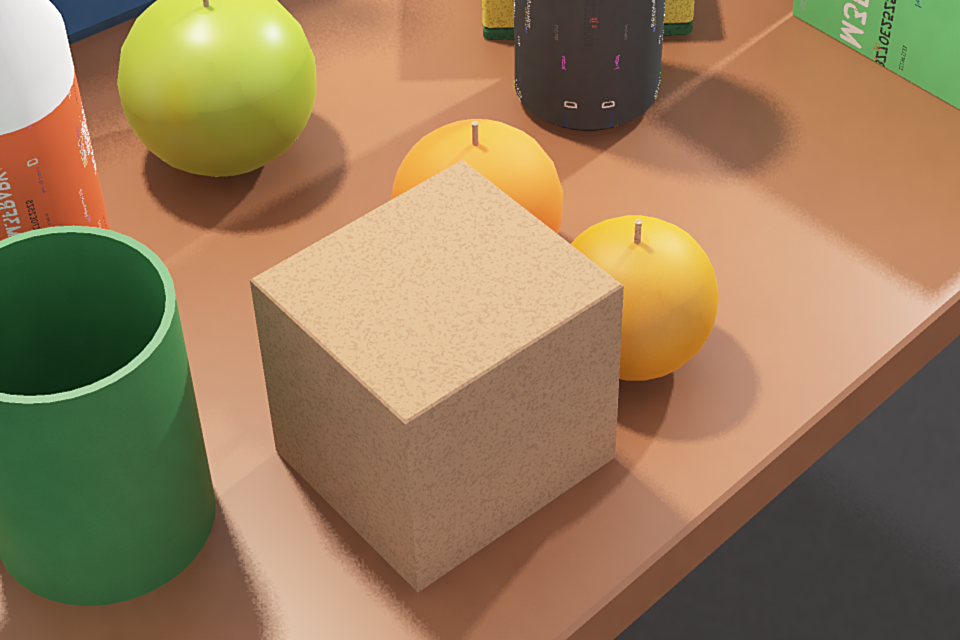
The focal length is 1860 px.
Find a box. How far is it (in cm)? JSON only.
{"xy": [441, 369], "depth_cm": 58.9}
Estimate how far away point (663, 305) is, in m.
0.665
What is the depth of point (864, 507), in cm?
173.5
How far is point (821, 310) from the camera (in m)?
0.728
